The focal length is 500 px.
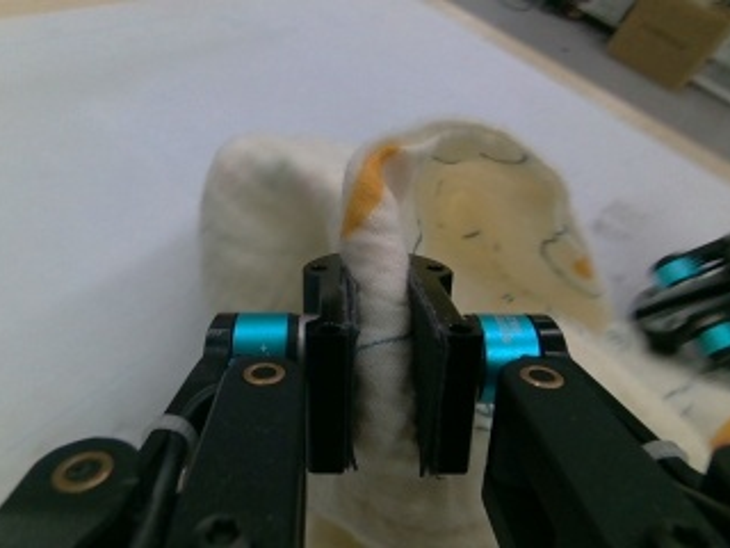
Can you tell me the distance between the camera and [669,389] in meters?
0.212

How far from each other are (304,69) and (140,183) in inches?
5.69

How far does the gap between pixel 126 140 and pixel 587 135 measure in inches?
11.89

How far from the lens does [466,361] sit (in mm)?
80

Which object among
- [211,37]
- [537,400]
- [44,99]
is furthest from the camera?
[211,37]

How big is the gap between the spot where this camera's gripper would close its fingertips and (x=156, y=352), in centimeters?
7.6

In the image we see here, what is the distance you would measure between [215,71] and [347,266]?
207 millimetres

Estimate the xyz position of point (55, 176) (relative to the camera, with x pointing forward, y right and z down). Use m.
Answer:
(0.182, -0.120, -0.038)

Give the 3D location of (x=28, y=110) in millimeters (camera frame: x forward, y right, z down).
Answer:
(200, -144, -70)

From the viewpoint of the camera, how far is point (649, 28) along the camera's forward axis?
101.24 inches

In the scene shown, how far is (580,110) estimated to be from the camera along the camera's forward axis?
384mm

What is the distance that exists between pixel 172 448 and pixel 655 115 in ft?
9.105

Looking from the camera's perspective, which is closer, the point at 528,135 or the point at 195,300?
the point at 195,300

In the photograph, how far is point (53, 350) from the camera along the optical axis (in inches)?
5.48

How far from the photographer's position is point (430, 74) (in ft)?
1.137

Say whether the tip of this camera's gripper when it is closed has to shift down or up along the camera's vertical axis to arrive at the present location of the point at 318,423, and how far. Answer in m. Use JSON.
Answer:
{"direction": "down", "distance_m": 0.018}

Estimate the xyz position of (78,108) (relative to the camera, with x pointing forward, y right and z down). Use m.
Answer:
(0.210, -0.128, -0.074)

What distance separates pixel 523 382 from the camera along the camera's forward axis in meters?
0.071

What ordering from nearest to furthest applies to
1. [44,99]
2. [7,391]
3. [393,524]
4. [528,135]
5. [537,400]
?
[537,400]
[393,524]
[7,391]
[44,99]
[528,135]

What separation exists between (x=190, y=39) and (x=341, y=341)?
0.873 feet

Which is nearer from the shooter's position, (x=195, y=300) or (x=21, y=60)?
(x=195, y=300)

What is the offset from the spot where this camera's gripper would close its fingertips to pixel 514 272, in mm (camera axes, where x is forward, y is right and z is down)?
(73, 54, -8)

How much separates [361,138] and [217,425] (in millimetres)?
227

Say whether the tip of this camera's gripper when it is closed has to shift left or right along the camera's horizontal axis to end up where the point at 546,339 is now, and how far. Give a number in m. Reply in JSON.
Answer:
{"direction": "right", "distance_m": 0.030}

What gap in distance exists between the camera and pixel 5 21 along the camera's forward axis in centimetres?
23.6

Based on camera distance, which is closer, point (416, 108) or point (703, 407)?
point (703, 407)

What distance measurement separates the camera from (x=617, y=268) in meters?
0.261
